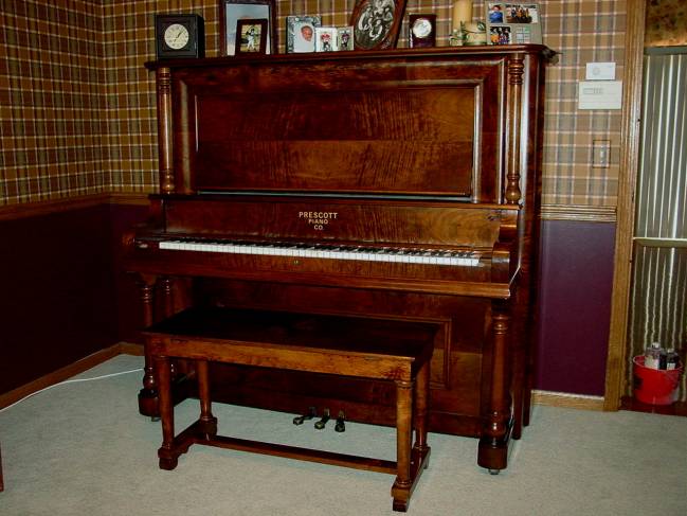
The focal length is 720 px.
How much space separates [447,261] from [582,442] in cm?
108

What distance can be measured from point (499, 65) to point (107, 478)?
211 centimetres

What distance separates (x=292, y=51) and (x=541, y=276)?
59.7 inches

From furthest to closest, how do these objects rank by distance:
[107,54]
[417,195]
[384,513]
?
[107,54]
[417,195]
[384,513]

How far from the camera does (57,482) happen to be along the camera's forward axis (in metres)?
2.63

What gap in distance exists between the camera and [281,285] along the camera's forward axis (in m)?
3.10

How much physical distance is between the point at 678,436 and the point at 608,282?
708mm

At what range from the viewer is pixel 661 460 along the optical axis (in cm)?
280

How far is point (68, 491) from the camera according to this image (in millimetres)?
2565

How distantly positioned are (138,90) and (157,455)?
1980mm

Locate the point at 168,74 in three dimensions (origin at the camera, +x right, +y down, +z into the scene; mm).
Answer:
(-756, -793, 3098)

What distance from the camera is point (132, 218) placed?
3.97 meters

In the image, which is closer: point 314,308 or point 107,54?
point 314,308

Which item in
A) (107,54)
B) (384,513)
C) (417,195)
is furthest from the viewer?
(107,54)

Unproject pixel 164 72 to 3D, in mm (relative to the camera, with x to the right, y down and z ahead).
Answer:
(-774, -801, 3094)

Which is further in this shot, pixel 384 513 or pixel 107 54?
pixel 107 54

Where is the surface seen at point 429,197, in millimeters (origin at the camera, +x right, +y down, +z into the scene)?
(340, -239, 2834)

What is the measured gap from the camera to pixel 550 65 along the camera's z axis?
10.2ft

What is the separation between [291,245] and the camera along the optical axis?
2795 mm

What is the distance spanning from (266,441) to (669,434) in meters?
1.71

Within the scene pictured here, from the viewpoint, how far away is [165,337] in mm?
2571

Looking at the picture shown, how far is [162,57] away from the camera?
126 inches

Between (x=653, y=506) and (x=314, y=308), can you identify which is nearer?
(x=653, y=506)
